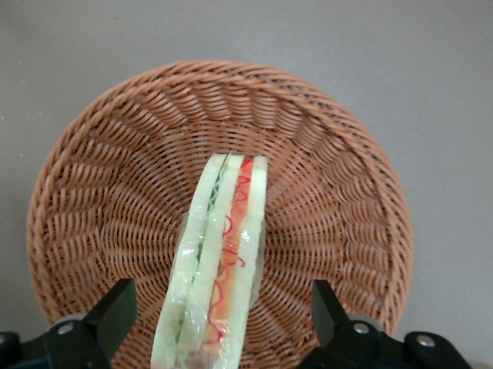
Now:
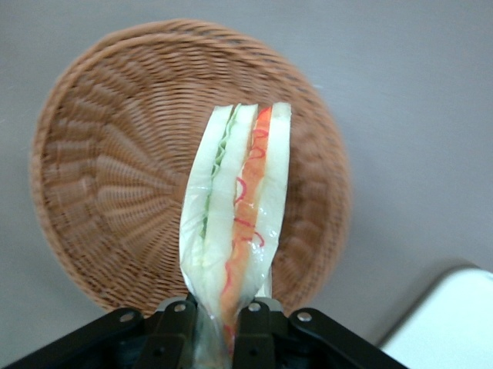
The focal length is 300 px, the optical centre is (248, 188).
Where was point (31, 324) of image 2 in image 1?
out of view
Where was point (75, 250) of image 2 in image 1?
[65, 295]
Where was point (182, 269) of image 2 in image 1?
moved
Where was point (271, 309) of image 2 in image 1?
on the gripper
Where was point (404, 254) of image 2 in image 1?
hidden
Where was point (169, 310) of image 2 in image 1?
on the gripper
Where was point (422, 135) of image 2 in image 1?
[471, 233]
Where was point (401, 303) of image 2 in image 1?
out of view
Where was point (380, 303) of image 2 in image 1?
out of view
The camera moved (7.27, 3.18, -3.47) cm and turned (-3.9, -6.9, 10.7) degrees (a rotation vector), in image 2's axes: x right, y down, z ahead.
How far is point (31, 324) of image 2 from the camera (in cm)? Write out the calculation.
In image 1: out of view, so can't triangulate
Estimated depth ≈ 38.7 cm
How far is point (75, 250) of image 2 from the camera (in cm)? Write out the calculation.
In image 1: (65, 295)
Lens distortion: small
Corrected for the turn = (65, 295) rotated by (3.9, 6.9, -10.7) degrees = (134, 293)
Shift in x = 134 − 75 = 59 px
Pixels from centre = 134 − 248 = -114 px
Depth = (focal length × move right − pixels from centre × move ahead) / shift = (300 × 7.27 − (-114) × (-3.47)) / 59 = (2181 − 395.58) / 59 = 1785.42 / 59 = 30.3 cm
